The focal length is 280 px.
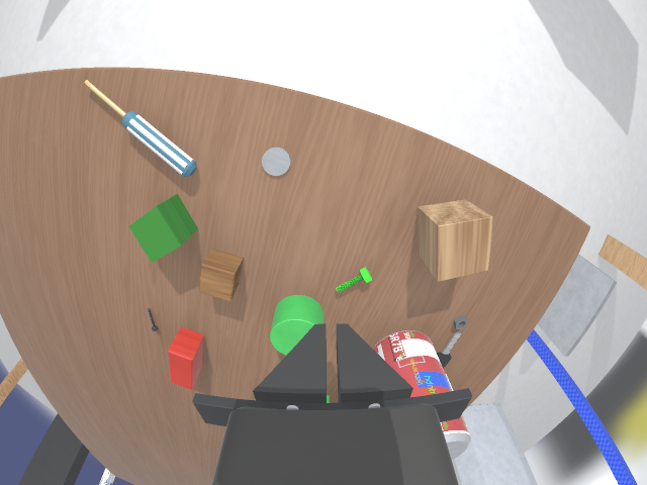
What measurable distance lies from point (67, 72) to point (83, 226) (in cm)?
15.4

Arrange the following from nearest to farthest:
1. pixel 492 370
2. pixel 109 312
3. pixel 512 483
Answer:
1. pixel 109 312
2. pixel 492 370
3. pixel 512 483

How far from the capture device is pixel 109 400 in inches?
13.07

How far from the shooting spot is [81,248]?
21.1 cm

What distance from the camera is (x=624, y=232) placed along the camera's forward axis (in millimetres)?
1193

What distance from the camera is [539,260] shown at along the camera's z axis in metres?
0.223

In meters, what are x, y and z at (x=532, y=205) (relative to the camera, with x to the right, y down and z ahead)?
(0.189, -0.033, 0.200)

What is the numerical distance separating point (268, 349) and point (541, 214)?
11.69 inches

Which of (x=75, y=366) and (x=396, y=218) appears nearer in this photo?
(x=396, y=218)

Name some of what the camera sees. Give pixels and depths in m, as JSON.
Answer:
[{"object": "key", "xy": [446, 351], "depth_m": 0.263}, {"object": "cube", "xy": [454, 238], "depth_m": 0.166}, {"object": "coin", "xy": [276, 161], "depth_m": 0.184}, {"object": "cylinder", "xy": [293, 321], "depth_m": 0.202}, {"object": "nut", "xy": [459, 323], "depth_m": 0.250}, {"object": "bolt", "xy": [356, 280], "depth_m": 0.218}]

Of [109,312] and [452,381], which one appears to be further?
[452,381]

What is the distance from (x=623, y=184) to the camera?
3.433 feet

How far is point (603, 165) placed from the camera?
3.310ft

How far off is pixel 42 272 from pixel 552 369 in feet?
5.780

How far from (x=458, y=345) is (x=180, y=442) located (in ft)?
1.649

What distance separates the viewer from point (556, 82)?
2.808 ft

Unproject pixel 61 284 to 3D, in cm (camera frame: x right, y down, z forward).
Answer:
(-32.4, 5.2, 23.0)

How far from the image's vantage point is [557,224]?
20.8 cm
